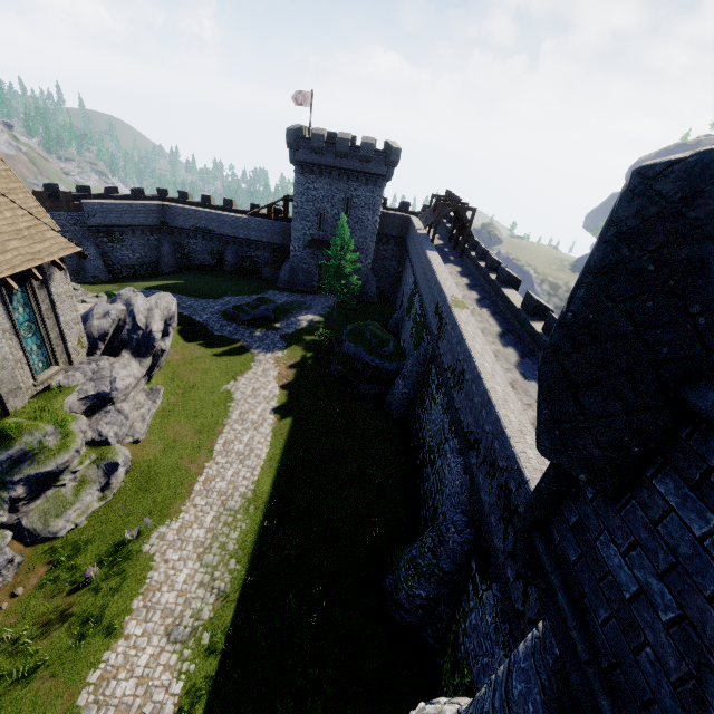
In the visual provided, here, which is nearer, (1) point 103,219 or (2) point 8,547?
(2) point 8,547

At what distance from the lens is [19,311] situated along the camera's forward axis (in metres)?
15.7

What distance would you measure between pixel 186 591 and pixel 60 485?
738cm

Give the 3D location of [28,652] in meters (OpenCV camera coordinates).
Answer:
(-11.23, 10.09, 12.20)

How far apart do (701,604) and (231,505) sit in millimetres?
19335

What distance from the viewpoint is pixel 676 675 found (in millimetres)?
1713

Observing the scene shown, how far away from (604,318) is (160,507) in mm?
20322

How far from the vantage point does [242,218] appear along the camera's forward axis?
145 ft

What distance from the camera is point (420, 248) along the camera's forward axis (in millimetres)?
31312

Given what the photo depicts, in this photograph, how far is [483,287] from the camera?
25.5m

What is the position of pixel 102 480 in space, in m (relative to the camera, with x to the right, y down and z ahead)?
(-12.15, 5.88, 17.02)

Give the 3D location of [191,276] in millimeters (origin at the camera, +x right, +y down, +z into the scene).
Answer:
(-20274, -9898, 43688)

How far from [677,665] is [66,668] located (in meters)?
17.7

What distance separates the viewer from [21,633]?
490 inches

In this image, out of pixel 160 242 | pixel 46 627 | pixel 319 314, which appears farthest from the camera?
pixel 160 242

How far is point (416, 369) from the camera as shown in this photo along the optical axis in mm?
24609

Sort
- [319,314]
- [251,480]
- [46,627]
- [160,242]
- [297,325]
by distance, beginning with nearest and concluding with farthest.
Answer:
[46,627]
[251,480]
[297,325]
[319,314]
[160,242]

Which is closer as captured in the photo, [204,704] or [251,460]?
[204,704]

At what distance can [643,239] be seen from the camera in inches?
71.2

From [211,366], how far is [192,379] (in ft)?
8.03

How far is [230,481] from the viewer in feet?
63.3

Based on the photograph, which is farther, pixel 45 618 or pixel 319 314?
pixel 319 314

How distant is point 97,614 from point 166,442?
337 inches
